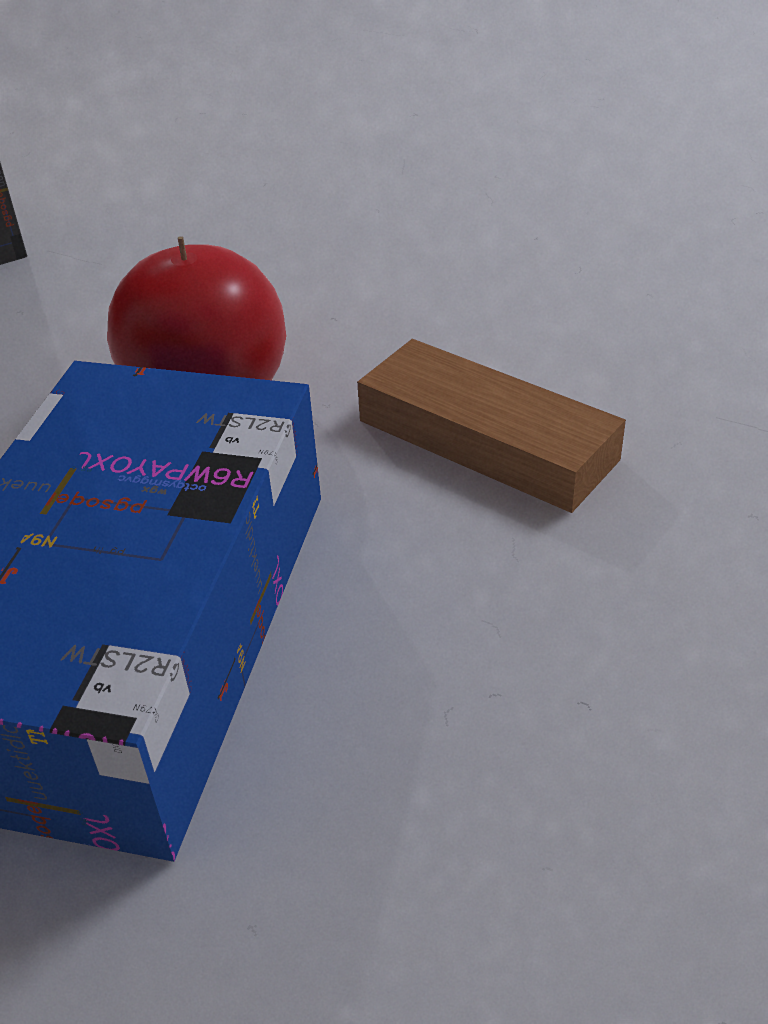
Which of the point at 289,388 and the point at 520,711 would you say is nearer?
the point at 520,711

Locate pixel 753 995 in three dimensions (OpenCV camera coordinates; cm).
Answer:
(10.3, 13.5, 31.0)

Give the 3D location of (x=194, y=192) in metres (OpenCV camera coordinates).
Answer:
(-0.119, -0.200, 0.695)

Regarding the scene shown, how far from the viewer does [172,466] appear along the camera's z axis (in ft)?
1.304

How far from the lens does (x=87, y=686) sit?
0.324 meters

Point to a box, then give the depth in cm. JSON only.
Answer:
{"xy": [140, 591], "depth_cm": 35.2}

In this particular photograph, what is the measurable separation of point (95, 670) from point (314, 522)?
0.499 feet

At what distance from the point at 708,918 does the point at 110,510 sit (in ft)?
0.759

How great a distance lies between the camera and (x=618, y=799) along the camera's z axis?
35.8 cm

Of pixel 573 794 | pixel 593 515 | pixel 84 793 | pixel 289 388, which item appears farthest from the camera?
pixel 593 515

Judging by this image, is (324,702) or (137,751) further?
(324,702)

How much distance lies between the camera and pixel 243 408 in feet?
1.383

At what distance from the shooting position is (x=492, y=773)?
0.368 metres

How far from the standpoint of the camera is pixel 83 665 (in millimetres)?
330

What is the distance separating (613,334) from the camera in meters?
0.558

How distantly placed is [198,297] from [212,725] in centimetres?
19.2

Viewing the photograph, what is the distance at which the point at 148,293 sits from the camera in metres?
0.473

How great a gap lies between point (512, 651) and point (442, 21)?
67.4 cm
